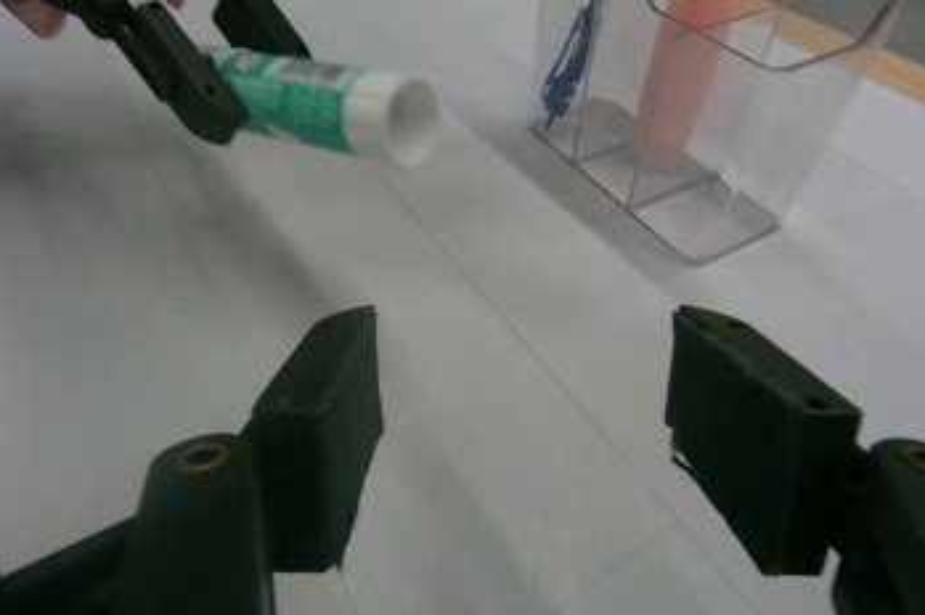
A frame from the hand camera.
> Which of the image's two halves, right or left, should you print if you want the organizer located at <695, 88> out of the print?
a. left
b. right
a
> Would the organizer located at <695, 88> have to move leftward in the picture to reach its centre?
a. no
b. yes
b
